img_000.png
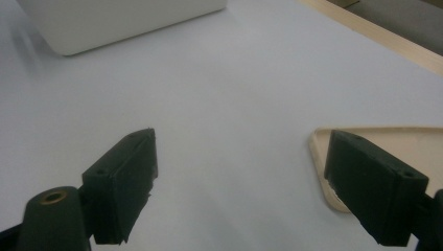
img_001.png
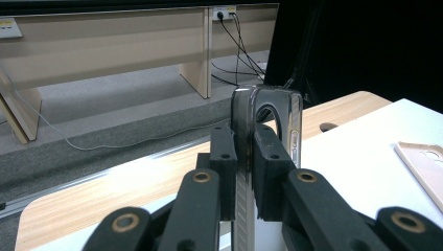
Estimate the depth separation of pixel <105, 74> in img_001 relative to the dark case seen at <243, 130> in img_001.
From the camera, pixel <105, 74> in img_001 is more distant than the dark case seen at <243, 130> in img_001 by 51.0 inches.

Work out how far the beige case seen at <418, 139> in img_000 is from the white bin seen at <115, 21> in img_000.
The distance separating the beige case seen at <418, 139> in img_000 and the white bin seen at <115, 21> in img_000 is roughly 14.2 inches.

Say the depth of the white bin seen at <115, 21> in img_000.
The camera sees the white bin seen at <115, 21> in img_000 at a depth of 11.0 inches.

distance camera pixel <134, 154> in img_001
From the lens, pixel <134, 154> in img_001 is about 52.5 inches away.

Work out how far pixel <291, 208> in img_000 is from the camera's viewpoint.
Measured from the camera, pixel <291, 208> in img_000 is 7.2 inches away.

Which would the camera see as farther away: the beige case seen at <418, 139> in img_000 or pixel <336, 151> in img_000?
Between the beige case seen at <418, 139> in img_000 and pixel <336, 151> in img_000, the one lying at greater depth is the beige case seen at <418, 139> in img_000.

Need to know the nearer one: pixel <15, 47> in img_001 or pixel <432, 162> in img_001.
Between pixel <15, 47> in img_001 and pixel <432, 162> in img_001, the lens is nearest to pixel <432, 162> in img_001.

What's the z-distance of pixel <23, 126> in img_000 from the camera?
In camera coordinates, pixel <23, 126> in img_000 has a depth of 8.7 inches.

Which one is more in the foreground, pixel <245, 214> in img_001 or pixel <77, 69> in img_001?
For pixel <245, 214> in img_001 versus pixel <77, 69> in img_001, closer to the camera is pixel <245, 214> in img_001.

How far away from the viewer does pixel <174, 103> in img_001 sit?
The distance between the lens and pixel <174, 103> in img_001 is 69.7 inches.

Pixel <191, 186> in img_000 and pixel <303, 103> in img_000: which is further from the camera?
Between pixel <191, 186> in img_000 and pixel <303, 103> in img_000, the one lying at greater depth is pixel <303, 103> in img_000.

